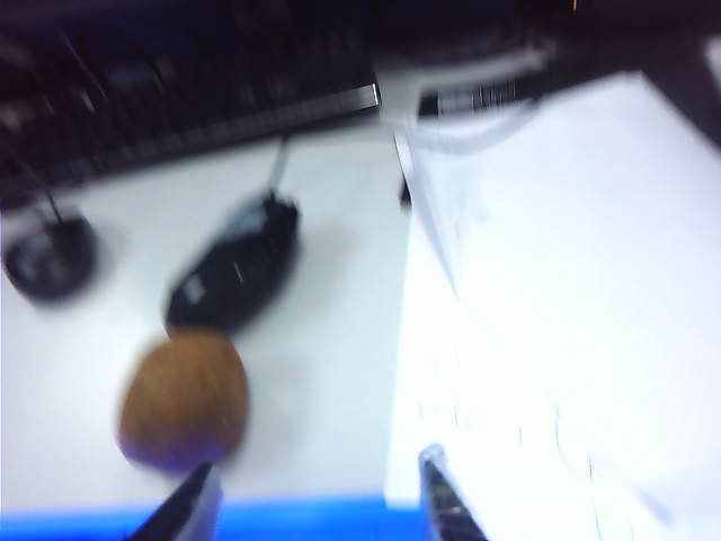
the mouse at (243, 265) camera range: 0.289 metres.
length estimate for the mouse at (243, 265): 0.101 metres.
